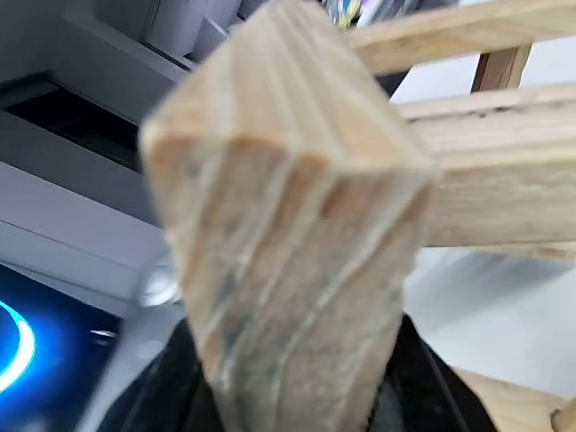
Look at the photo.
| point (233,407) range from camera | 6.0 centimeters. |
| point (562,86) depth (from camera) | 7.0 centimeters. |
| point (350,213) camera depth | 4.9 centimeters. |
| viewer distance to point (504,136) | 6.1 centimeters. |
| point (336,215) distance from lens | 5.0 centimeters. |
| point (393,384) camera range | 5.6 centimeters. |
